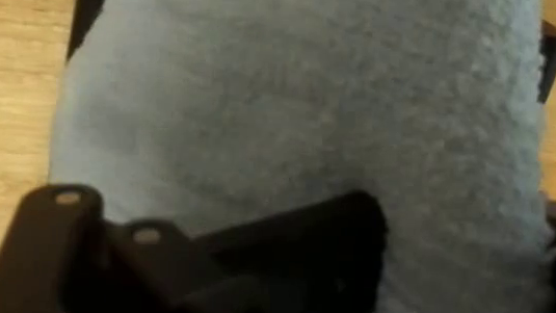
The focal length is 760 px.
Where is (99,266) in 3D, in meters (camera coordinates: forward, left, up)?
(0.115, 0.027, -0.016)

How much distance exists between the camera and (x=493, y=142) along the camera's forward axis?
123mm

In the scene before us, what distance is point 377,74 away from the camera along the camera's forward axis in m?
0.131

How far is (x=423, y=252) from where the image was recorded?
0.423 feet

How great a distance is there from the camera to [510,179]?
4.80 inches

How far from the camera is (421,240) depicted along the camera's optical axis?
5.13 inches

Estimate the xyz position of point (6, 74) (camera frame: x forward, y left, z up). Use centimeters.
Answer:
(33.2, 12.1, 3.6)

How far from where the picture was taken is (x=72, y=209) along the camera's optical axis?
0.119m

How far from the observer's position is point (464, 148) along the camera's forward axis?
0.124 m

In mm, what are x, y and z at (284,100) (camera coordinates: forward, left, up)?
(138, -1, 10)

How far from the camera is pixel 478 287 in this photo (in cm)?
10.8

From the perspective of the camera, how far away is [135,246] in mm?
117
